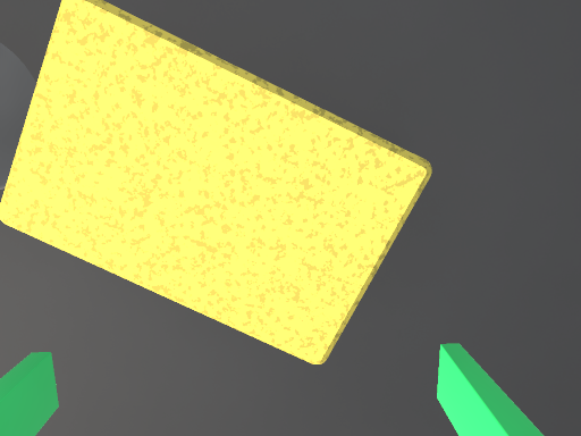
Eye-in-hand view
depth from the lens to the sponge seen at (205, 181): 11.7 centimeters
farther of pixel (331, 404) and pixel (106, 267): pixel (331, 404)
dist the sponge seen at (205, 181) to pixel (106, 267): 4.0 centimeters
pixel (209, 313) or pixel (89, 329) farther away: pixel (89, 329)
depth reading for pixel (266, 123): 11.2 centimeters
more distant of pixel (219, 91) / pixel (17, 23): pixel (17, 23)
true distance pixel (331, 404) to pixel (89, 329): 10.4 centimeters
